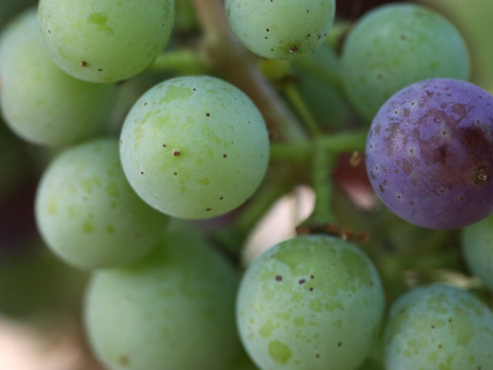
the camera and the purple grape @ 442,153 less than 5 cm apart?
No.
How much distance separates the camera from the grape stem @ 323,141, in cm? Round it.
~10 cm.
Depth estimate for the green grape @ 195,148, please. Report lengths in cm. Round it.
~8 cm.
